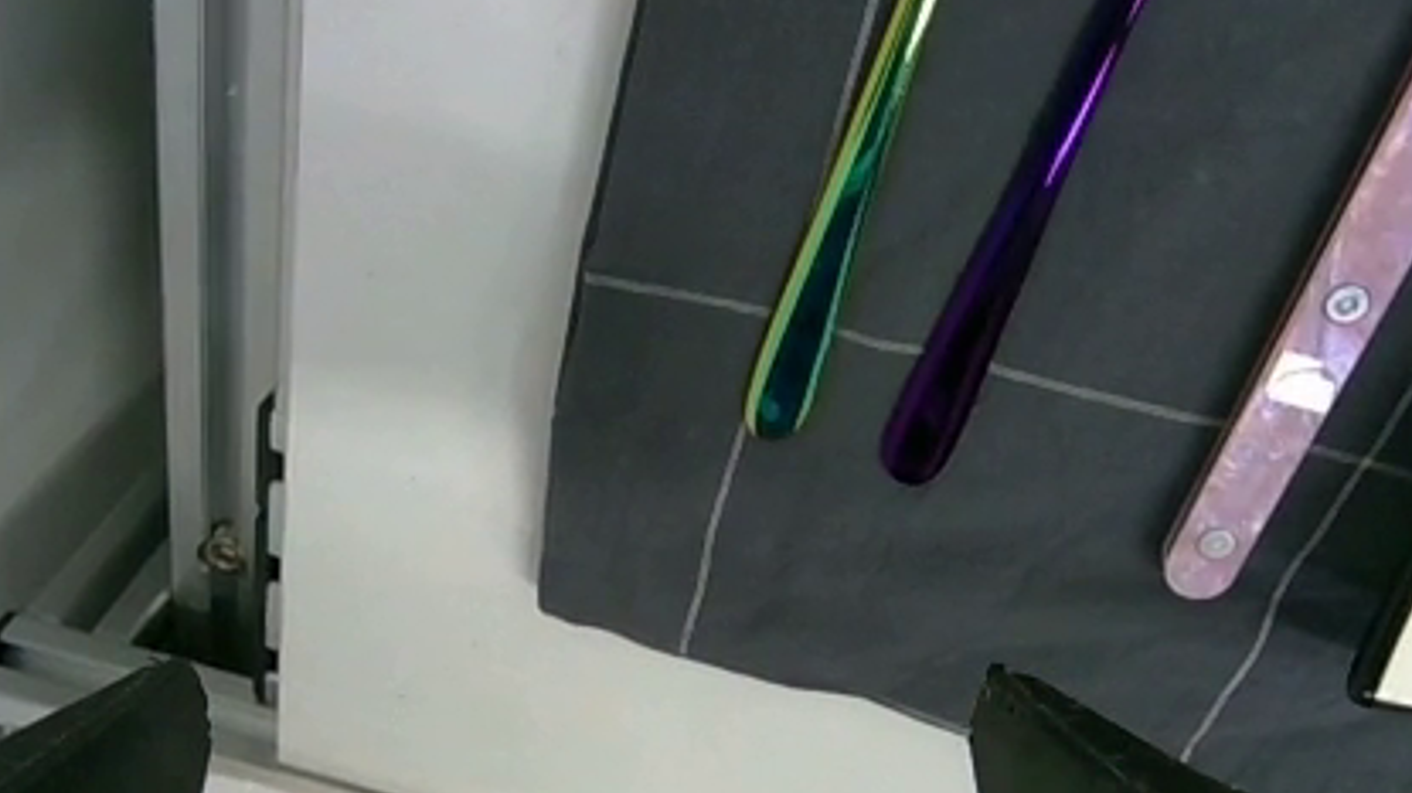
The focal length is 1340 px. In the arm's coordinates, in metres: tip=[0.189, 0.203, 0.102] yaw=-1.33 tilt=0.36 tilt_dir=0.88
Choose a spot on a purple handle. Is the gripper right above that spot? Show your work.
Purple handle: at (947, 379)
Spot straight below the gripper: (723, 346)
Gap right in the image ≈ 0.037 m
Gap up in the image ≈ -0.003 m
Image right, in the arm's axes = (cos(yaw), sin(yaw)) = (cos(-1.33), sin(-1.33)) = (0.238, -0.971)
Image up, in the arm's axes = (-sin(yaw), cos(yaw)) = (0.971, 0.238)
Move = gap right × image right + gap up × image up = 0.037 × (0.238, -0.971) + (-0.003) × (0.971, 0.238) = (0.006, -0.037) m
Goal = tip + move = (0.189, 0.203) + (0.006, -0.037) = (0.195, 0.166) m
Distance to move = √(0.006² + (-0.037)²) = 0.037 m
Lined up (within 0.02 m)? 0.037 ≥ 0.02, so no
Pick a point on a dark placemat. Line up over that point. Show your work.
Dark placemat: at (712, 546)
Spot straight below the gripper: (723, 346)
Gap right in the image ≈ -0.001 m
Gap up in the image ≈ -0.041 m
Image right, in the arm's axes = (cos(yaw), sin(yaw)) = (cos(-1.33), sin(-1.33)) = (0.238, -0.971)
Image up, in the arm's axes = (-sin(yaw), cos(yaw)) = (0.971, 0.238)
Move = gap right × image right + gap up × image up = -0.001 × (0.238, -0.971) + (-0.041) × (0.971, 0.238) = (-0.040, -0.009) m
Goal = tip + move = (0.189, 0.203) + (-0.040, -0.009) = (0.149, 0.194) m
Distance to move = √((-0.040)² + (-0.009)²) = 0.041 m
Lined up before moving (within 0.02 m)? 0.041 ≥ 0.02, so no
